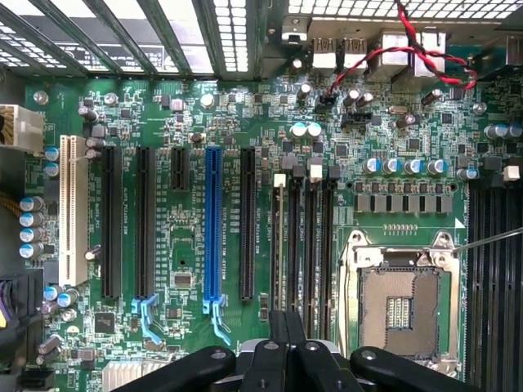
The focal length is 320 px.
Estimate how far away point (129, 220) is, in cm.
19.7
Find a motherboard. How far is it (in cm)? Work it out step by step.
Position in the image: (211, 206)
Opposite edges: (41, 235), (465, 228)
Size in pixels = √((465 − 41)² + (235 − 228)²) = 424 px
Real size ≈ 26.5 cm
Depth = focal length × real size / size in pixels = 320 × 26.5 / 424 = 20.0 cm
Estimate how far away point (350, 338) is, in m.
0.200
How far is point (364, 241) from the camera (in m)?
0.201
